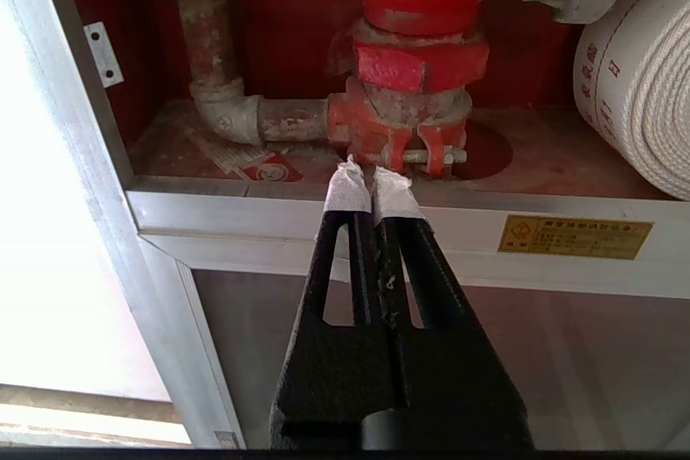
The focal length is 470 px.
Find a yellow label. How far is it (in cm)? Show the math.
Pixel: (574, 236)
Edges: (503, 232), (643, 241)
Apparent size = √((643 - 503)² + (241 - 232)²) = 140 px
Actual size ≈ 9.3 cm
Distance from the camera = focal length × actual size / apparent size = 470 × 9.3 / 140 = 31.2 cm
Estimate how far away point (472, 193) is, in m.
0.33
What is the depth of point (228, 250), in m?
0.36
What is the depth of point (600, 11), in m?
0.28
